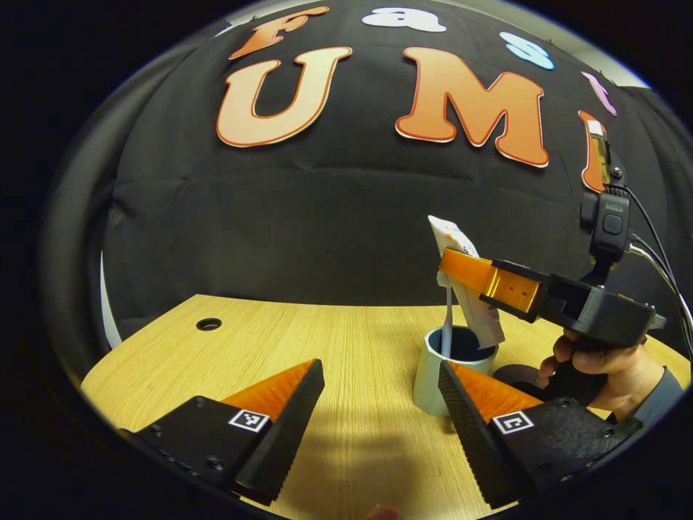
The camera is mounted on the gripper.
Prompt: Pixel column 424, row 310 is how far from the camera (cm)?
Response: 50.9 cm.

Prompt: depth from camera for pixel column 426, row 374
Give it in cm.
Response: 20.8 cm.

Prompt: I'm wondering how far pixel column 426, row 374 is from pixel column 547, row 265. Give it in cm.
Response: 56.0 cm.

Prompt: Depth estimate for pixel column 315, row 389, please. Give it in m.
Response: 0.124 m.

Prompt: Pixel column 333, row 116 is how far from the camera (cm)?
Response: 38.1 cm.

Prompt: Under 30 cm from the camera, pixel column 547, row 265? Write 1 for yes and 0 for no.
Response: 0

